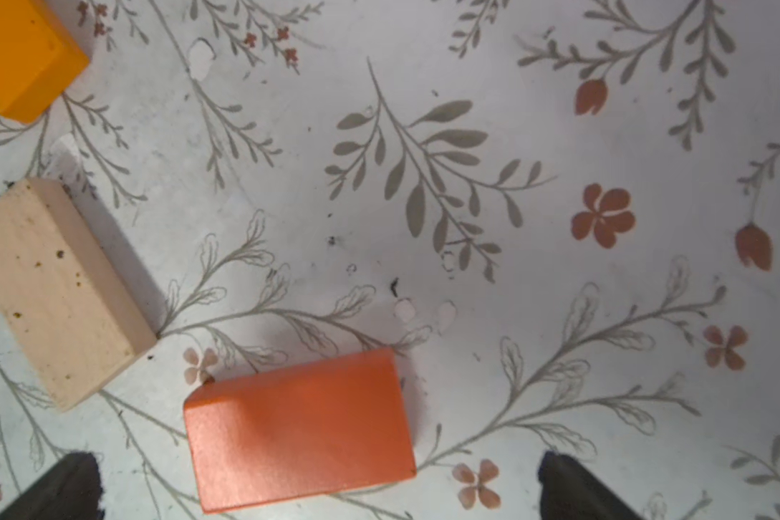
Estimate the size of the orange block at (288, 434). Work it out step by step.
Real size ~ 5.9 cm
Opposite edges: (191, 453), (405, 412)
Apparent size = sqrt((405 - 191)**2 + (453 - 412)**2) = 218 px
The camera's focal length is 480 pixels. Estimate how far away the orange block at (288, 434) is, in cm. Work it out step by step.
Depth = focal length * real size / apparent size = 480 * 5.9 / 218 = 13.0 cm
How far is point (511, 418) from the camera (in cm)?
13.6
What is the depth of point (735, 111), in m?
0.13
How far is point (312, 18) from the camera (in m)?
0.14
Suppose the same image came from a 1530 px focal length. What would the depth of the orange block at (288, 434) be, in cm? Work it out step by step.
Depth = focal length * real size / apparent size = 1530 * 5.9 / 218 = 41.4 cm
